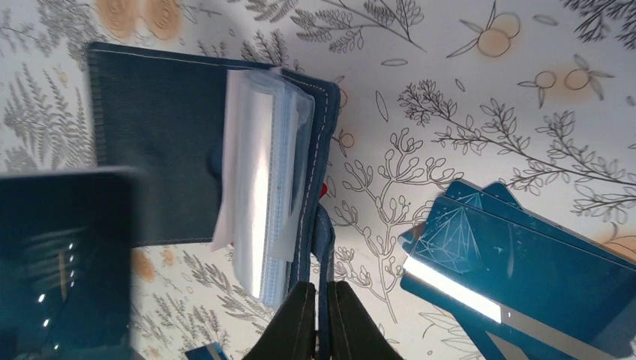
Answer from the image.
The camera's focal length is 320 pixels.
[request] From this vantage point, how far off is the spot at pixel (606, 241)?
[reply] The distance between the lens and the spot at pixel (606, 241) is 11.9 cm.
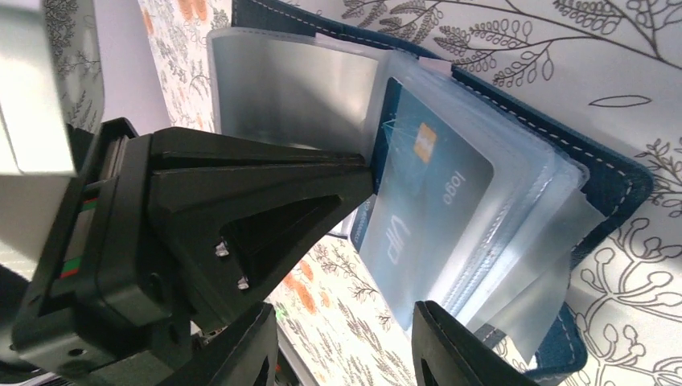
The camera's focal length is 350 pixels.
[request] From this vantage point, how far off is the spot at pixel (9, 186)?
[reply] The distance between the lens and the spot at pixel (9, 186) is 9.2 cm.
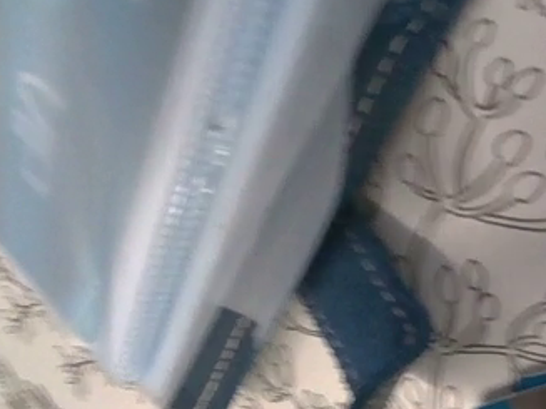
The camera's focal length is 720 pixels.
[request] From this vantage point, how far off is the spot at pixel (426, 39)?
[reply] The distance between the lens and the spot at pixel (426, 39) is 8.4 cm.
